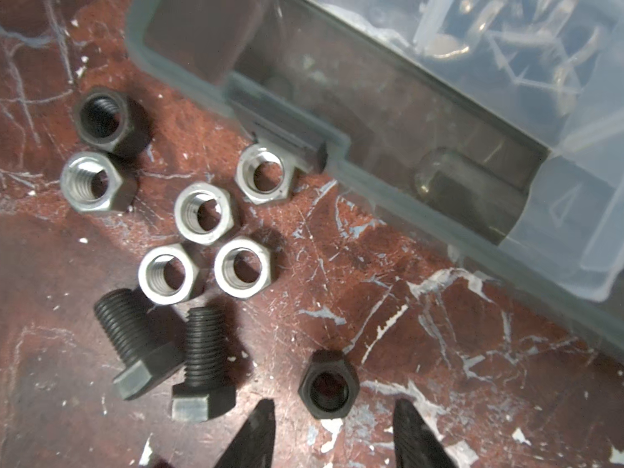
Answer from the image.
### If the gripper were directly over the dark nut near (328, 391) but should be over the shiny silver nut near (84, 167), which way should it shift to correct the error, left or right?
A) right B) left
B) left

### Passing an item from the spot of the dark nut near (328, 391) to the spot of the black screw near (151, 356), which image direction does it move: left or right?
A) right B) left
B) left

